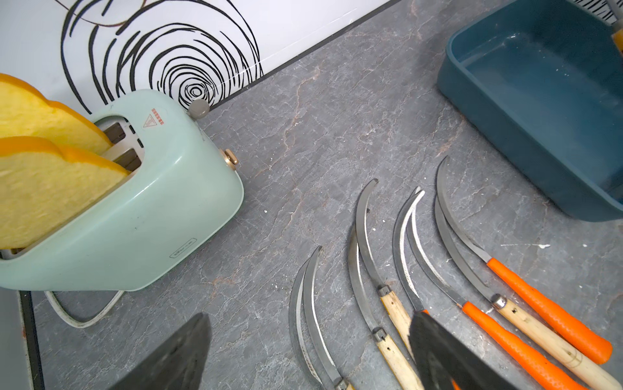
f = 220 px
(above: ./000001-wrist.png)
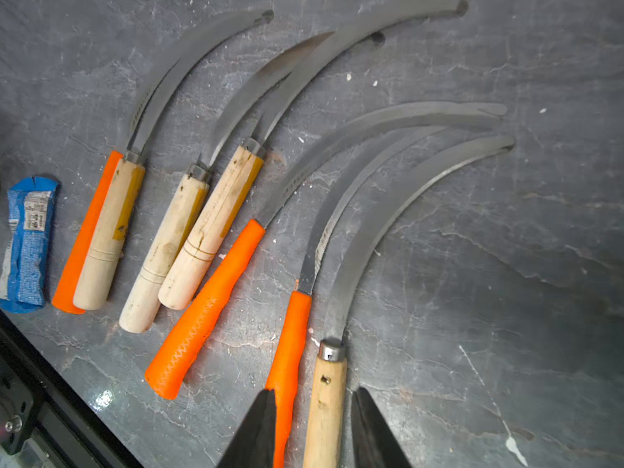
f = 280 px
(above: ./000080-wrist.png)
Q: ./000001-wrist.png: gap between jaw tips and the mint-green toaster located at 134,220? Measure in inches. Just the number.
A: 8.5
